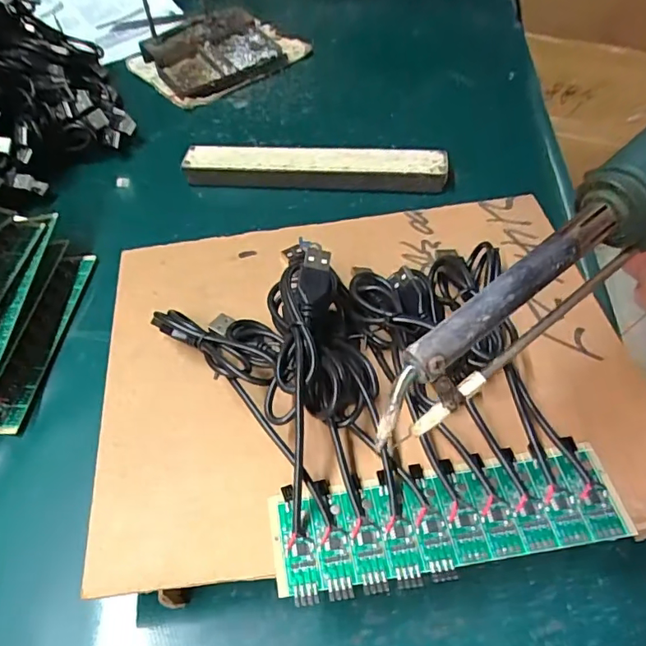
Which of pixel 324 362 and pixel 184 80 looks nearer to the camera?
pixel 324 362

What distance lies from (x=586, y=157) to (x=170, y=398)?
3.780 feet

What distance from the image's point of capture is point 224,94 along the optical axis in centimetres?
51.3

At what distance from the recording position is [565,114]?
3.833 ft

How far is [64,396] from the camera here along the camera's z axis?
296mm

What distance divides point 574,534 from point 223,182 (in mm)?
344

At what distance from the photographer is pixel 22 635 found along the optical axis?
0.208 meters

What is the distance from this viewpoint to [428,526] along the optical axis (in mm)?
201

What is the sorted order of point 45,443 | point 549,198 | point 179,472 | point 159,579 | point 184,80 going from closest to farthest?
point 159,579
point 179,472
point 45,443
point 549,198
point 184,80

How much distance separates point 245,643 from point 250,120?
424mm

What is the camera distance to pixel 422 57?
545 millimetres

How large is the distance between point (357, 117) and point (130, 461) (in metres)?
0.389

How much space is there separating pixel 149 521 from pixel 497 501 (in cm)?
14.6

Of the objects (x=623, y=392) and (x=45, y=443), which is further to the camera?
(x=45, y=443)

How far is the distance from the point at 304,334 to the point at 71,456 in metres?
0.152

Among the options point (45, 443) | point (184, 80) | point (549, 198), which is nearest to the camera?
point (45, 443)

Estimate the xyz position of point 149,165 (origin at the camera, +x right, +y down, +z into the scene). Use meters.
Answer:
(-0.148, -0.130, 0.451)

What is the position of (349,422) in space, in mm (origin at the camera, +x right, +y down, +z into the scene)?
(12, 45, 222)

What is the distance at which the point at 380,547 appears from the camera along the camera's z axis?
0.642ft

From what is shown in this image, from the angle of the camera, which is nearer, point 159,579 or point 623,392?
point 159,579

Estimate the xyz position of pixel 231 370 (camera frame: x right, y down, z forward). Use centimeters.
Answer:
(-4.1, 2.2, 22.7)

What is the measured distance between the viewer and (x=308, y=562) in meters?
0.193

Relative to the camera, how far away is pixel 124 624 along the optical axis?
20.9 cm
